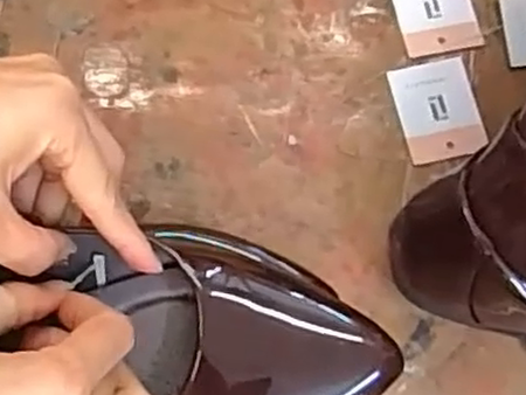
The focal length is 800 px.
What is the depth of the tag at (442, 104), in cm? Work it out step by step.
Endpoints: (423, 63), (452, 159)
True span ≈ 5.0 cm
Span in pixels = √((452 - 423)² + (159 - 63)²) = 100 px
Depth = focal length × true span / span in pixels = 800 × 5.0 / 100 = 40.0 cm
